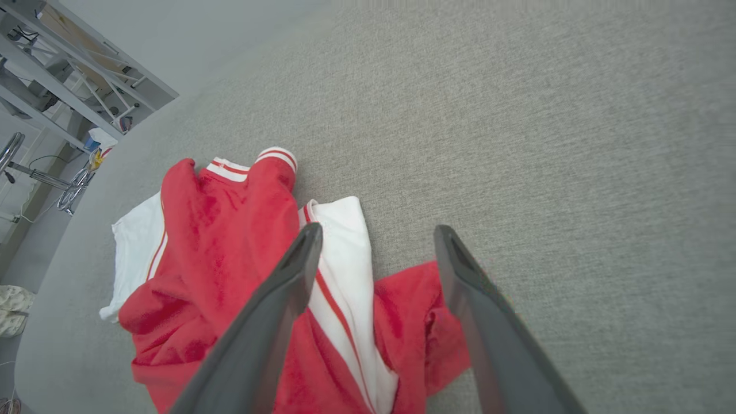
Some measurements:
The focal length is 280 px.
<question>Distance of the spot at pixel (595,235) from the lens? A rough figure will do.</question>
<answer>124 millimetres</answer>
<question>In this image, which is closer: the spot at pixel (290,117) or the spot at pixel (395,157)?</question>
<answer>The spot at pixel (395,157)</answer>
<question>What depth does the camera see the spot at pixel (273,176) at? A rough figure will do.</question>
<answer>184 millimetres</answer>
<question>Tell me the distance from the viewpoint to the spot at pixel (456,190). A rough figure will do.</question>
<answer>160 millimetres</answer>
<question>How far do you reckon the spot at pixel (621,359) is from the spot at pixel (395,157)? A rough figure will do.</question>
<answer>147 millimetres</answer>
